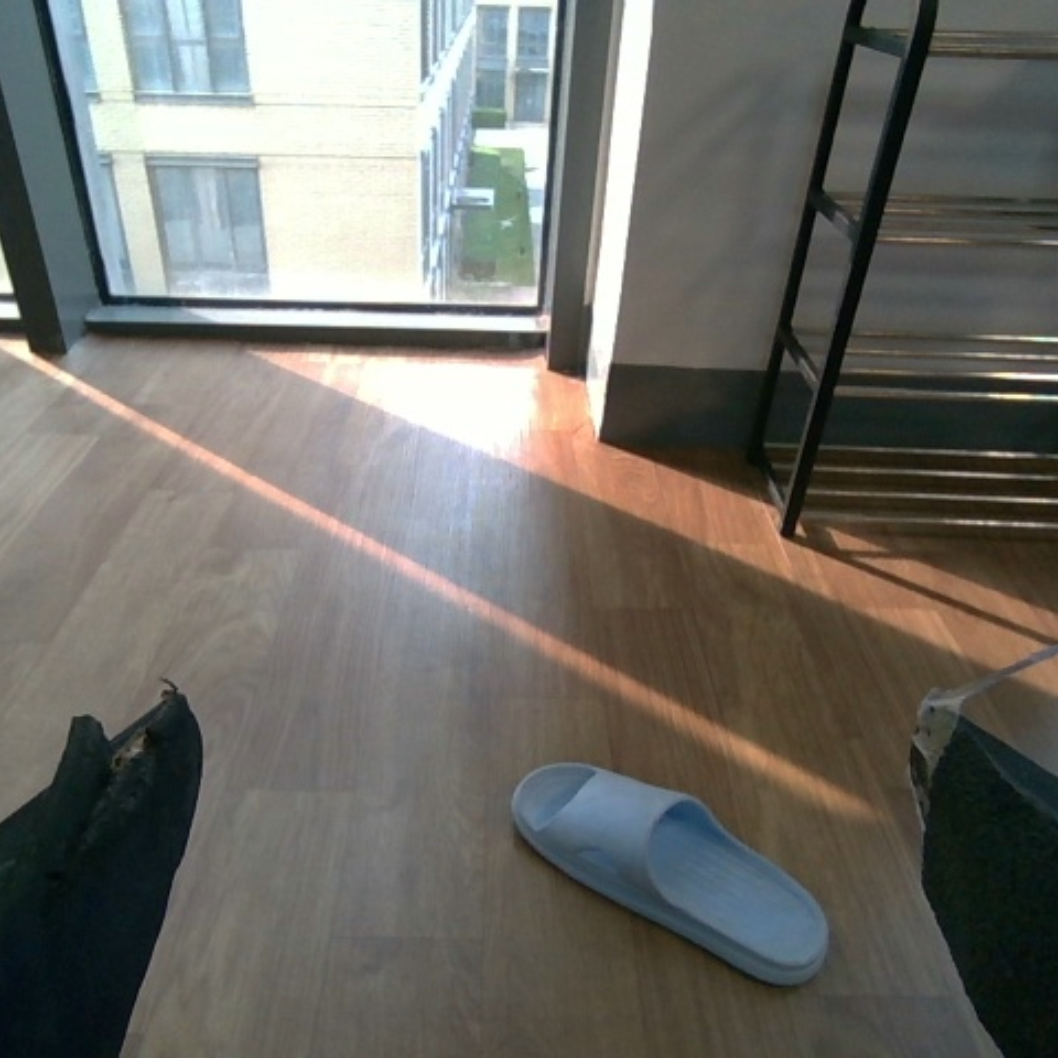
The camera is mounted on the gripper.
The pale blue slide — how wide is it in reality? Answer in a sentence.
The breadth of the pale blue slide is about 8.8 centimeters.

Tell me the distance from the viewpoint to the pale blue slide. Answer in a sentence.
The distance from the camera to the pale blue slide is 61.6 centimeters.

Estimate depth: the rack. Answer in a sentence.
The camera is separated from the rack by 108.7 centimeters.

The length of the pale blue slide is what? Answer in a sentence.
The estimate for the length of the pale blue slide is 23.4 centimeters.

